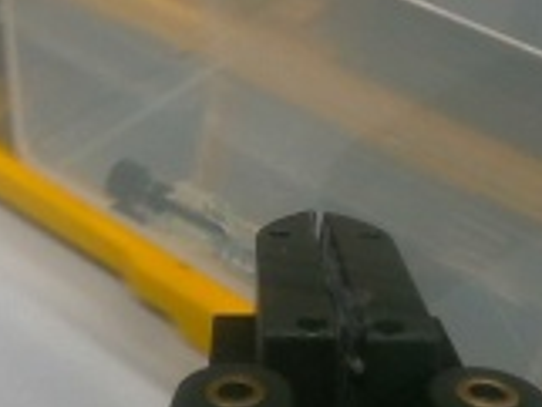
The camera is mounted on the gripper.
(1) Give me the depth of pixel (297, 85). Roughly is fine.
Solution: about 11 cm
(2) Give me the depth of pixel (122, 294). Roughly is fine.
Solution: about 28 cm
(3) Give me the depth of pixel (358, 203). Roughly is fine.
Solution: about 12 cm
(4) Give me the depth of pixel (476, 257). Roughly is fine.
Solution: about 11 cm
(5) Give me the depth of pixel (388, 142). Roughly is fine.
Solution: about 11 cm
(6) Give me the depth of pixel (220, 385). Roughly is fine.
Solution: about 7 cm
